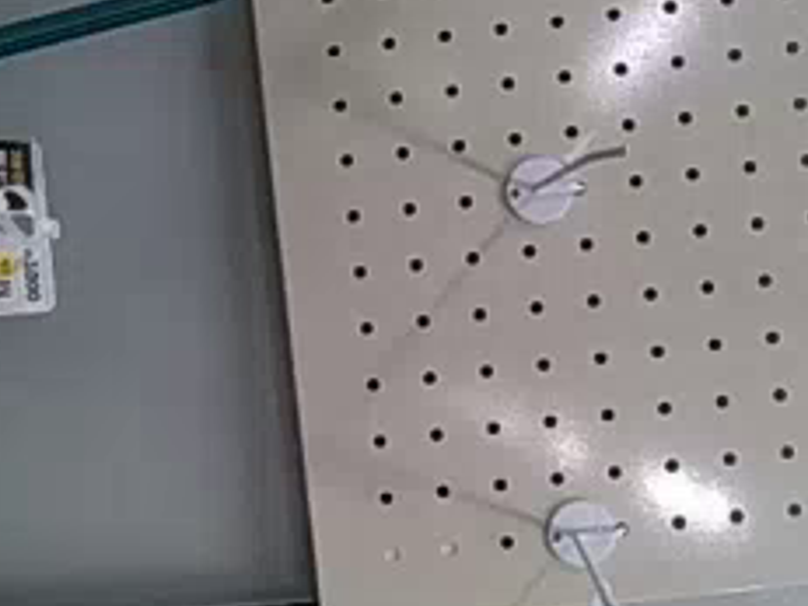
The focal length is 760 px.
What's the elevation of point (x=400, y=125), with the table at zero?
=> Measured up from the table, point (x=400, y=125) is at 0.030 m.
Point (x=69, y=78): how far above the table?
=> Measured up from the table, point (x=69, y=78) is at 0.000 m.
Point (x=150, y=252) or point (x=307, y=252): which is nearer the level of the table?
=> Of point (x=150, y=252) and point (x=307, y=252), point (x=150, y=252) is lower.
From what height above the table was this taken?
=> The lens's height over the table is 0.419 m.
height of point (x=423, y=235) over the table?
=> Point (x=423, y=235) is 0.030 m above the table.
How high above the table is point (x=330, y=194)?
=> Measured up from the table, point (x=330, y=194) is at 0.030 m.
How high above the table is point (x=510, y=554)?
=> Measured up from the table, point (x=510, y=554) is at 0.029 m.
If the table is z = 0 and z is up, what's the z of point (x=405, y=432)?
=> Point (x=405, y=432) is 0.030 m above the table.
